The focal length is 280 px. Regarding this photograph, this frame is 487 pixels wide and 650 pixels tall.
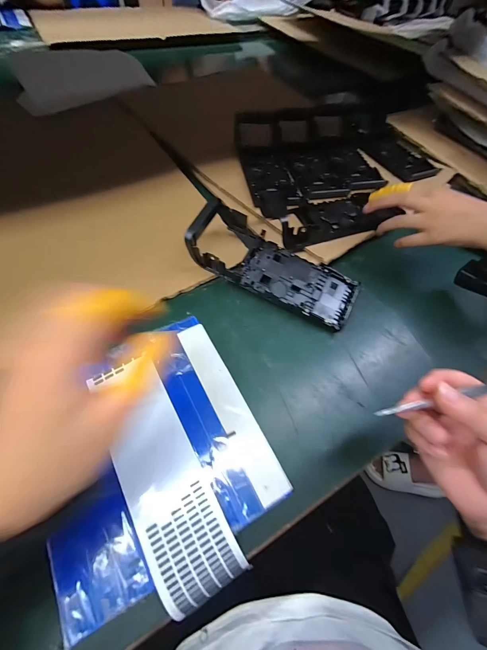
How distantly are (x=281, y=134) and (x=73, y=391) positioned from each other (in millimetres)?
567

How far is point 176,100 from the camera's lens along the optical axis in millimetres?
598

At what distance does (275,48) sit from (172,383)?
121.2cm

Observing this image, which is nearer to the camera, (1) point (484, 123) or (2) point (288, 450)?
(2) point (288, 450)

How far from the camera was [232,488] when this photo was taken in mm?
246

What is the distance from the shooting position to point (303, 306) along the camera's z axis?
0.347 m

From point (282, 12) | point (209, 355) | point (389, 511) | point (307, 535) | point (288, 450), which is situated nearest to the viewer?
point (288, 450)

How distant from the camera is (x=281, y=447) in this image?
10.80 inches

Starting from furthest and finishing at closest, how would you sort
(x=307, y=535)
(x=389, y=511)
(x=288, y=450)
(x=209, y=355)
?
(x=389, y=511) → (x=307, y=535) → (x=209, y=355) → (x=288, y=450)

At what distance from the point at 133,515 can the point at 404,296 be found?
0.400 m

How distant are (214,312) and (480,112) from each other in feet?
2.015

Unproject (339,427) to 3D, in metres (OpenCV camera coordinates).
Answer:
(0.101, 0.107, 0.293)

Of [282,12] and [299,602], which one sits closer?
[299,602]

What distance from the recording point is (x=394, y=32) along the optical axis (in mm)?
1107

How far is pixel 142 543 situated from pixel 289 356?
21.7 centimetres

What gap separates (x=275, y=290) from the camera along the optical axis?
1.161ft

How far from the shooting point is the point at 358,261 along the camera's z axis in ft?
1.337

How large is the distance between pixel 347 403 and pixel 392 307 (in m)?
0.155

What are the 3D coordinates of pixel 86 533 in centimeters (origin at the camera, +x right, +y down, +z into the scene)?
(-12.6, 16.9, 22.6)

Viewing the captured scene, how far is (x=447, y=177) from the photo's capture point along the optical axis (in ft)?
1.667

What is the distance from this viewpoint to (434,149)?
0.557m

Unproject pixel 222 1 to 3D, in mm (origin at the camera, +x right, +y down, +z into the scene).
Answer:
(-73, -1113, 964)

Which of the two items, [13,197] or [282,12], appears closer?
[13,197]
